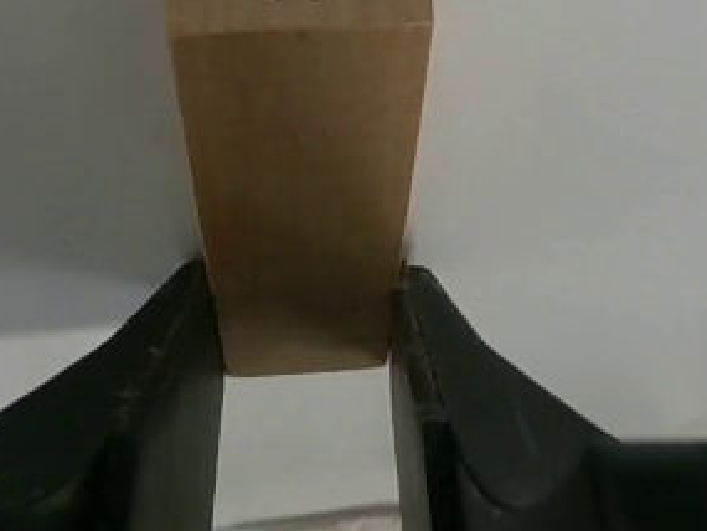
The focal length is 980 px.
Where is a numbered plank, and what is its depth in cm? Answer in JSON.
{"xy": [296, 18], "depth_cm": 8.7}
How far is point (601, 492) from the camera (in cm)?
3.4
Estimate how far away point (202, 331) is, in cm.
11.2
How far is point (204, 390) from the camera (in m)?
0.121
